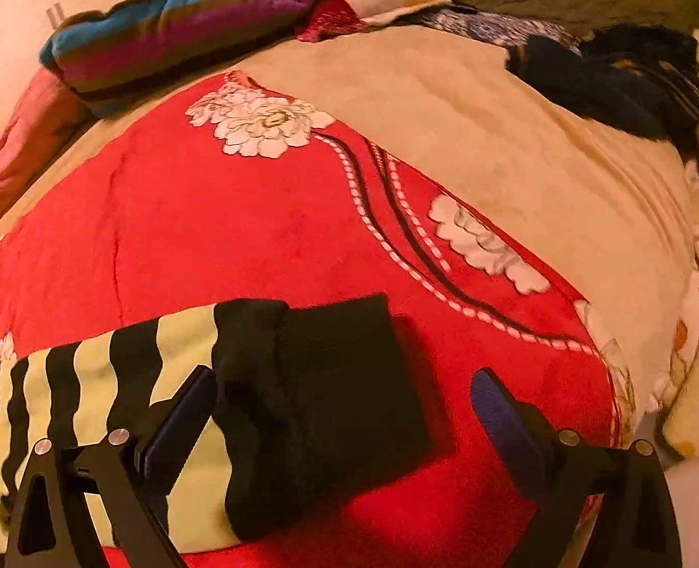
> Point to the red blanket.
[254, 233]
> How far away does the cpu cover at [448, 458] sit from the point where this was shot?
I don't see the cpu cover anywhere in the frame.
> Looking at this photo, what's the depth of the tan bed cover at [527, 150]?
about 22.4 cm
